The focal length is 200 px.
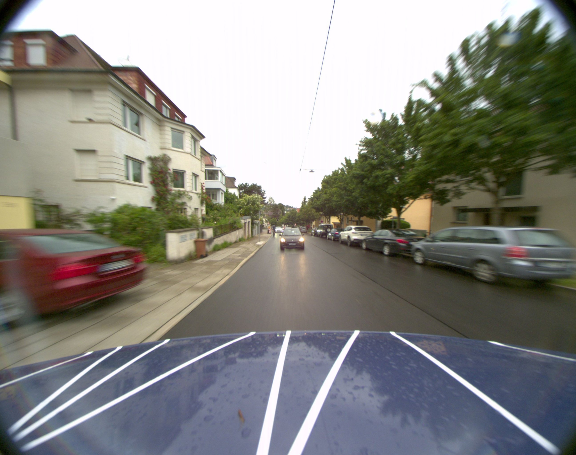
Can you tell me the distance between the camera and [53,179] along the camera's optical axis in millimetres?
10716

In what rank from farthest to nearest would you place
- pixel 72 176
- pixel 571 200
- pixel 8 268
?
pixel 72 176 → pixel 571 200 → pixel 8 268

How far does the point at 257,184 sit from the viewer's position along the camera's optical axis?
59.0 m

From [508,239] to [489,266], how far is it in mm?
820

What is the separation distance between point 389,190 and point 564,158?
6544 millimetres

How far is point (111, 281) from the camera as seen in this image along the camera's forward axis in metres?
3.51

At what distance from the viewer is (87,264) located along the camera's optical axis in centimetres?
326

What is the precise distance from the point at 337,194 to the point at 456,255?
705 inches

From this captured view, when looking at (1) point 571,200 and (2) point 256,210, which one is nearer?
(1) point 571,200

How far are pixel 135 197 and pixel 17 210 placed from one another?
6856 millimetres

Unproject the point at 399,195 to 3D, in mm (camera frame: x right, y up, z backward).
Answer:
(7551, 2356, -13852)

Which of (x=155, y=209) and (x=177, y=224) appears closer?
(x=177, y=224)

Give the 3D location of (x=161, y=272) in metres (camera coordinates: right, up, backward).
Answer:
(-4.62, -1.54, -7.30)

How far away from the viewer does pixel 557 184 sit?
887 centimetres

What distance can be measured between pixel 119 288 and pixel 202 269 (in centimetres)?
432

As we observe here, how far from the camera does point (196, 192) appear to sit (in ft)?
58.6

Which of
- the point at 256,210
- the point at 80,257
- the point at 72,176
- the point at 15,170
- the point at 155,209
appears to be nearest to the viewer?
the point at 80,257

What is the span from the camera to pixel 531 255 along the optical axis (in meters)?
4.86

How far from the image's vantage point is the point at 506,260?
5057mm

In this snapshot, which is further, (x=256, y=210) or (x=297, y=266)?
(x=256, y=210)

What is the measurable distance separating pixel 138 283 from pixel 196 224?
26.6ft

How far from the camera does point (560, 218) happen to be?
876cm

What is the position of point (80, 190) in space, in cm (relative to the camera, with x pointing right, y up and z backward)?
(-1116, 209, -1081)
